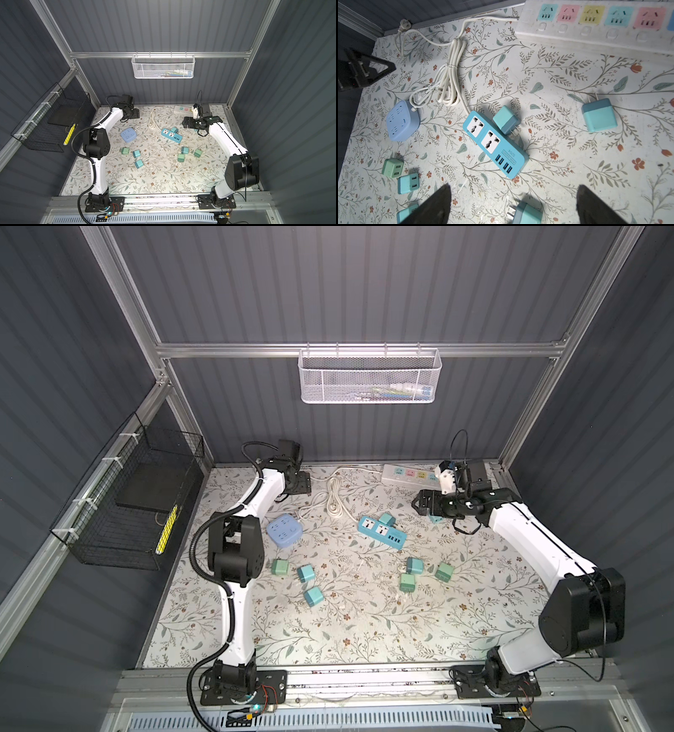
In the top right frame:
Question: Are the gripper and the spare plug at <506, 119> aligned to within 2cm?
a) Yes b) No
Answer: b

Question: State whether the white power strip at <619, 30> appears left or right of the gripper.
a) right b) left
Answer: a

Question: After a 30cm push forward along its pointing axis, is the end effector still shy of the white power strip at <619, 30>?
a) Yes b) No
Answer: b

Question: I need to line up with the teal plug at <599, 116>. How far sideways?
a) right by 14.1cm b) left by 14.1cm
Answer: a

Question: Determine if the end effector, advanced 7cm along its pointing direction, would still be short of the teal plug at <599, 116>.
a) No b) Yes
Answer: b

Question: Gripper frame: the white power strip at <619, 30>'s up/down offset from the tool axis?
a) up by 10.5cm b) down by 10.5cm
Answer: a

